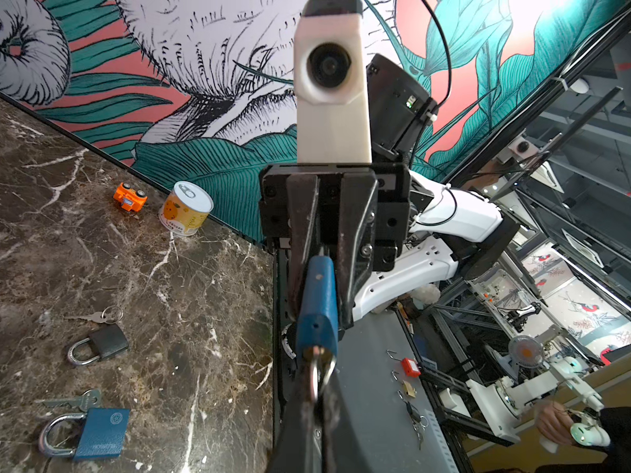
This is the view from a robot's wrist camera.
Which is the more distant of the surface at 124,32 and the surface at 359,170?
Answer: surface at 124,32
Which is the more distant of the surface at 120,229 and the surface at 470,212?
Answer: surface at 120,229
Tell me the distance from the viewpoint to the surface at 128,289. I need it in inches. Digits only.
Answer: 14.4
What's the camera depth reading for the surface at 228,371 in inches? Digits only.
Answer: 15.3
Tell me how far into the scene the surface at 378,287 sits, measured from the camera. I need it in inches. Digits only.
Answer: 16.9
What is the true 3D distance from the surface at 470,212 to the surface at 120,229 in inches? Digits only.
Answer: 20.3
